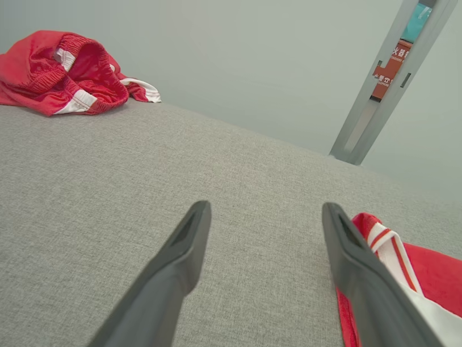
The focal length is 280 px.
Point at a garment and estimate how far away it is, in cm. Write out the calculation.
Location: (57, 75)
Edges: (72, 33), (72, 112)
Apparent size = 112 - 33 = 79 px
Real size ≈ 10.2 cm
Depth = focal length × real size / apparent size = 280 × 10.2 / 79 = 36.2 cm
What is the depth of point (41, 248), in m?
0.200
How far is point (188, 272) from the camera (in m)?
0.080
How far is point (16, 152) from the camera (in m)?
0.267
